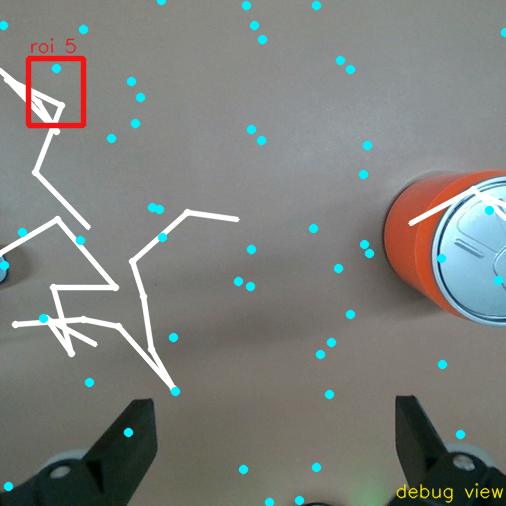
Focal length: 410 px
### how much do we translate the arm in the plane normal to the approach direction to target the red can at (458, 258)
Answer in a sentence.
The planar move that aligns the end effector with the red can at (458, 258) is 7.1 inches to the right and 0.9 inches up.

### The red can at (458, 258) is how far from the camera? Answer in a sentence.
The estimated depth of the red can at (458, 258) from the camera is 17.1 inches.

